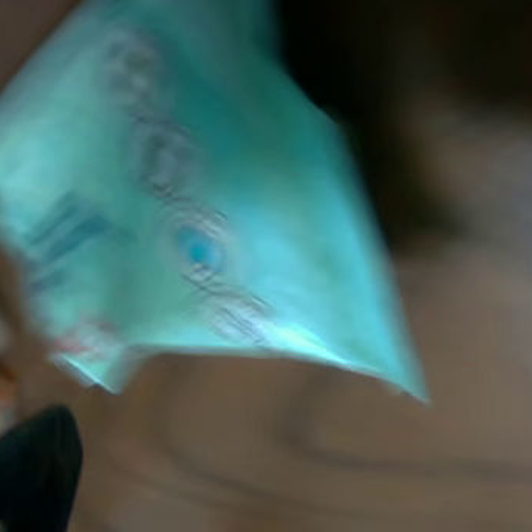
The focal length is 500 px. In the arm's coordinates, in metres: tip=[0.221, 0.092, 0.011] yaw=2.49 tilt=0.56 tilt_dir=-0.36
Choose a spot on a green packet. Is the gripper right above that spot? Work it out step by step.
Green packet: at (156, 161)
Where the gripper would land: (384, 348)
Offset right in the picture ≈ -0.034 m
Offset up in the picture ≈ 0.047 m
Picture right, in the arm's axes = (cos(yaw), sin(yaw)) = (cos(2.49), sin(2.49)) = (-0.795, 0.606)
Picture up, in the arm's axes = (-sin(yaw), cos(yaw)) = (-0.606, -0.795)
Move = offset right × picture right + offset up × picture up = -0.034 × (-0.795, 0.606) + 0.047 × (-0.606, -0.795) = (-0.001, -0.058) m
Target = tip + move = (0.221, 0.092) + (-0.001, -0.058) = (0.220, 0.034) m
Distance to move = √((-0.001)² + (-0.058)²) = 0.058 m
Lined up (within 0.02 m)? 0.058 ≥ 0.02, so no
